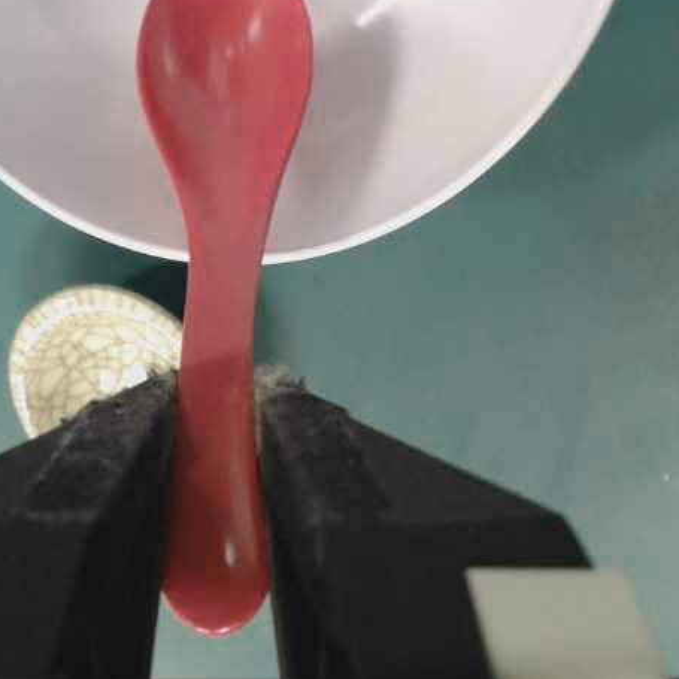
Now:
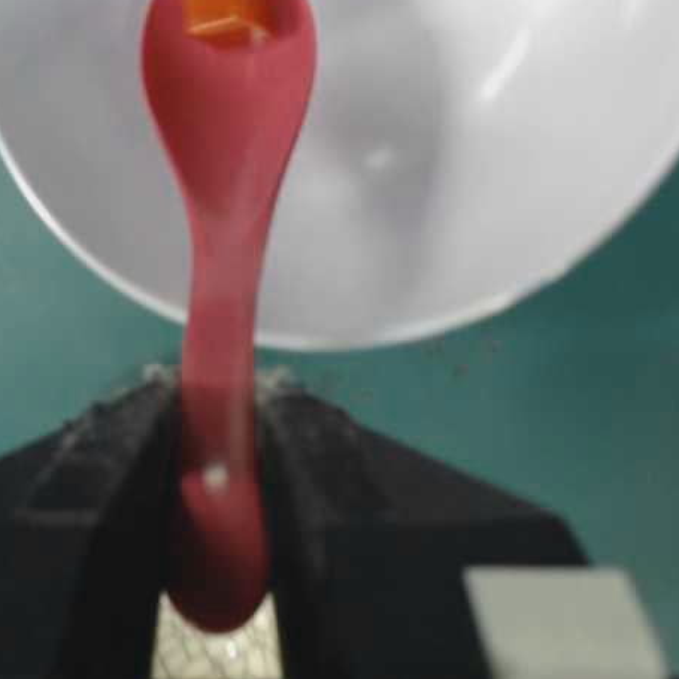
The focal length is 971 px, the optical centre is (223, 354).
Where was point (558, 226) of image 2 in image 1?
[466, 161]
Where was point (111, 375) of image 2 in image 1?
hidden
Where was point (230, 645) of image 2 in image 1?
hidden
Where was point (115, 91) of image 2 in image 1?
out of view
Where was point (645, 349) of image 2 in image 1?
[550, 218]
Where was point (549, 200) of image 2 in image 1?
[463, 125]
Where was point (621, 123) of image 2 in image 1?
[539, 56]
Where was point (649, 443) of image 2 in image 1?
[543, 301]
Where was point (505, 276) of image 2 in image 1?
[411, 209]
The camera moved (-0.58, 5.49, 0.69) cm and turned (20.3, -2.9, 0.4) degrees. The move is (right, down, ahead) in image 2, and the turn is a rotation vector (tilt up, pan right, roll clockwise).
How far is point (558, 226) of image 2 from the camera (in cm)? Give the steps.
In image 1: (466, 161)
Lens distortion: small
Corrected for the turn = (466, 161) rotated by (-20.3, 2.9, -0.4) degrees = (517, 507)
Shift in y = 507 - 226 = 281 px
Pixels from centre = 507 - 354 = 153 px
Depth = (focal length * move down - pixels from centre * move ahead) / shift = (971 * 5.49 - 153 * 0.69) / 281 = (5330.79 - 105.57) / 281 = 5225.22 / 281 = 18.6 cm
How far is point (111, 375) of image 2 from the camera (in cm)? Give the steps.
In image 1: hidden, so can't triangulate
Depth: about 28.4 cm
